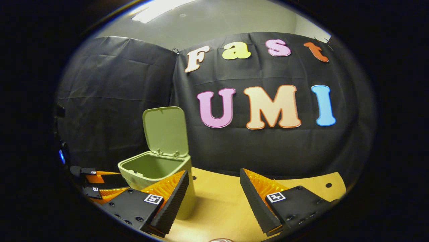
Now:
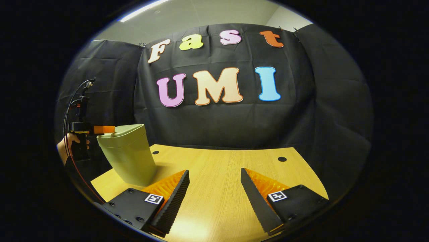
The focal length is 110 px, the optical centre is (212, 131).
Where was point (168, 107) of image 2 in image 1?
[212, 127]
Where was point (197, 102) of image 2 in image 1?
[249, 125]
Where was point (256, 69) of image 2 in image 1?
[313, 88]
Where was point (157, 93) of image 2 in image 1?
[197, 109]
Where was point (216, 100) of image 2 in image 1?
[271, 124]
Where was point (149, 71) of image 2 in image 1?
[187, 82]
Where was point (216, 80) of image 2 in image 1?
[272, 99]
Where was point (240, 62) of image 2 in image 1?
[296, 78]
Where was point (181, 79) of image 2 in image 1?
[229, 95]
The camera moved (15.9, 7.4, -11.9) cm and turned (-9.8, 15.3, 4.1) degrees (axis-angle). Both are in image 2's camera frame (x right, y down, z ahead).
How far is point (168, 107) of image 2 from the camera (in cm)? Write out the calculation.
In image 1: (212, 127)
Lens distortion: too large to triangulate
Depth ~ 86.4 cm
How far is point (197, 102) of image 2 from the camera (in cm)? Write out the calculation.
In image 1: (249, 125)
Lens distortion: too large to triangulate
Depth ~ 79.5 cm
